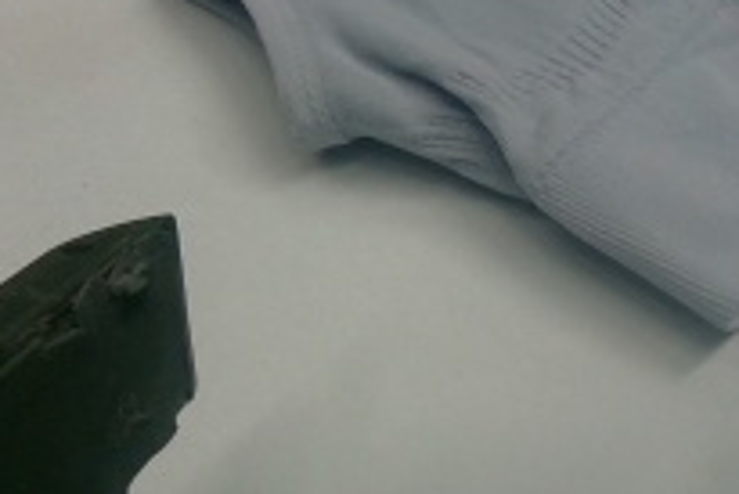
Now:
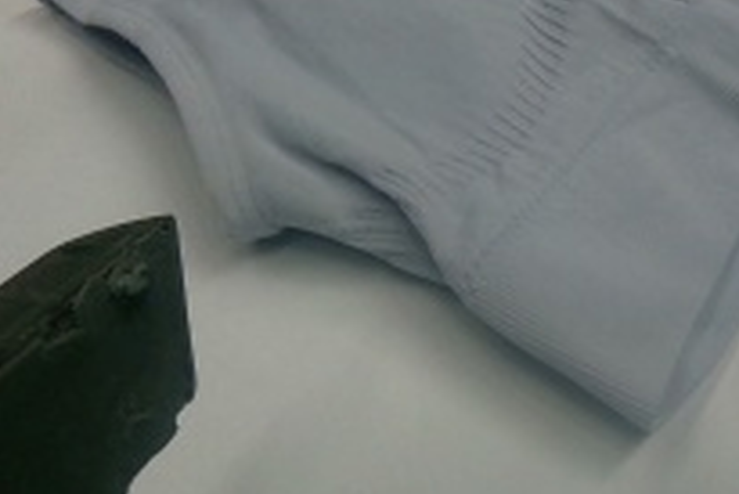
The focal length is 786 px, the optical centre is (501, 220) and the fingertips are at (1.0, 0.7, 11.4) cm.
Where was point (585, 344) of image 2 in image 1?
[662, 244]
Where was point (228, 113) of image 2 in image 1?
[304, 24]
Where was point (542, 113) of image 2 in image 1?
[615, 39]
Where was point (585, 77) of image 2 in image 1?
[658, 8]
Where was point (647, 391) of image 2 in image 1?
[726, 293]
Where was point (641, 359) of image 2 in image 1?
[719, 263]
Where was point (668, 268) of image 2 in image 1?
out of view
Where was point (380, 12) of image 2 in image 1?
out of view
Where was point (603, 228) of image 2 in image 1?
[678, 144]
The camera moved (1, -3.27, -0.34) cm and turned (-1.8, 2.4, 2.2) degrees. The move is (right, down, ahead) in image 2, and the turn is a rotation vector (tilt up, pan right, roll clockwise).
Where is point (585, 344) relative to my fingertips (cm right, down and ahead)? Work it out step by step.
Same point in image 1: (662, 244)
Lens distortion: small
With the camera's turn undone = (662, 244) rotated by (1.8, -2.4, -2.2) degrees = (628, 214)
Parallax in y = 214 - 344 = -130 px
Pixels from centre = 214 - 220 = -6 px
Depth = (focal length * move down - pixels from centre * move ahead) / parallax = (786 * (-3.27) - (-6) * (-0.34)) / (-130) = (-2570.22 - 2.04) / (-130) = -2572.26 / (-130) = 19.8 cm
Right of the camera = (x - centre x) * depth / focal length = (585 - 501) * 19.8 / 786 = 2.1 cm
Down from the camera = (y - centre y) * depth / focal length = (344 - 220) * 19.8 / 786 = 3.1 cm
From the fingertips = (right, down, depth) - fingertips = (2.1, 3.1, 19.8) - (1.0, 0.7, 11.4) = (1.1, 2.4, 8.4) cm
Would closing now pinch that exact spot? no
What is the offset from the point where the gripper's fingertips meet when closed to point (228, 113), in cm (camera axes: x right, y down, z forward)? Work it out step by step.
Same point in image 1: (304, 24)
Lens distortion: small
With the camera's turn undone = (304, 24) rotated by (1.8, -2.4, -2.2) degrees = (259, 4)
Parallax in y = 4 - 113 = -109 px
Pixels from centre = 4 - 220 = -216 px
Depth = (focal length * move down - pixels from centre * move ahead) / parallax = (786 * (-3.27) - (-216) * (-0.34)) / (-109) = (-2570.22 - 73.44) / (-109) = -2643.66 / (-109) = 24.3 cm
Right of the camera = (x - centre x) * depth / focal length = (228 - 501) * 24.3 / 786 = -8.4 cm
Down from the camera = (y - centre y) * depth / focal length = (113 - 220) * 24.3 / 786 = -3.3 cm
From the fingertips = (right, down, depth) - fingertips = (-8.4, -3.3, 24.3) - (1.0, 0.7, 11.4) = (-9.4, -4.0, 12.9) cm
Would closing now pinch that exact spot? no
